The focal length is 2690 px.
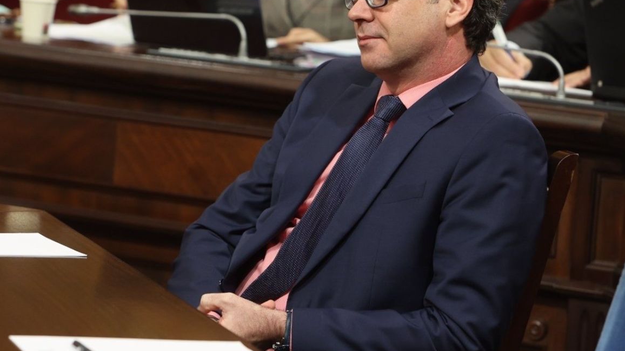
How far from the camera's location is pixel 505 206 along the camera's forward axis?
388 centimetres

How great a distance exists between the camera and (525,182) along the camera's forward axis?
3937mm

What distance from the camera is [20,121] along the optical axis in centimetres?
633

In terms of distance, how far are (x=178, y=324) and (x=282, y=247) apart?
44.4 inches

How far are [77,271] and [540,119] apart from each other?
198 centimetres

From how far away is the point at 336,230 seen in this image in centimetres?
409

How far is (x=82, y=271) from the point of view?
140 inches

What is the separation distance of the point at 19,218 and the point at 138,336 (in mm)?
1162

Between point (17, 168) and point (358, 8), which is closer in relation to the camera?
point (358, 8)

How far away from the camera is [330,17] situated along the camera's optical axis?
7.38 meters

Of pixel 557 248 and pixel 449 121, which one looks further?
pixel 557 248

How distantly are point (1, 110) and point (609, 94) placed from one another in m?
1.48

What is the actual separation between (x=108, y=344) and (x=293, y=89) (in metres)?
2.77

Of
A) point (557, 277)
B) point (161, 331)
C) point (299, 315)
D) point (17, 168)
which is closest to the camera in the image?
point (161, 331)

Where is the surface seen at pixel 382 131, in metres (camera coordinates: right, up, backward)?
(0.11, 0.07, -4.28)

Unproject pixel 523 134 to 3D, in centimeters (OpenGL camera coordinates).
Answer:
(31, 6, -399)

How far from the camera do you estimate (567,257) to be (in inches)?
213

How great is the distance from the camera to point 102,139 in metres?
6.18

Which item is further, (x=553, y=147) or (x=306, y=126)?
(x=553, y=147)

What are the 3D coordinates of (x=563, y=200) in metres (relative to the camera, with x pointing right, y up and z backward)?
(0.37, -0.04, -3.95)

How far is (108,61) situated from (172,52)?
222 millimetres

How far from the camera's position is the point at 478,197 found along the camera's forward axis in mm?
3890

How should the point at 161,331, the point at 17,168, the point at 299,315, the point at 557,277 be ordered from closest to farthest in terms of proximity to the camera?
the point at 161,331 → the point at 299,315 → the point at 557,277 → the point at 17,168
